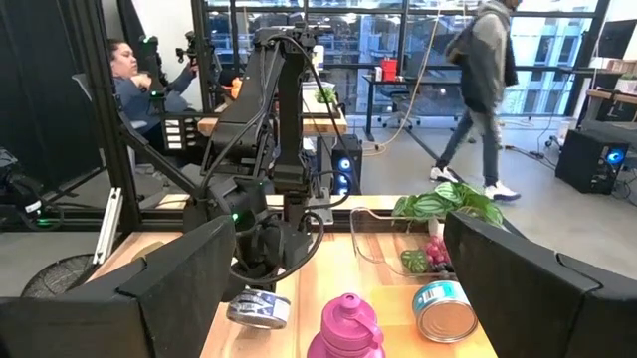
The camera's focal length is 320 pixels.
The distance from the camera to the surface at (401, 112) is 4.53 m.
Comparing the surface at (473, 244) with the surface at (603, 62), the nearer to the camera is the surface at (473, 244).
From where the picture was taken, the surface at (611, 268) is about 1.96 m away.
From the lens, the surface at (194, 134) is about 1.82 m away.
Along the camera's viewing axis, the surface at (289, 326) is 0.48 m out.
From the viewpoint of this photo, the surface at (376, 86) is 4.28 m away.
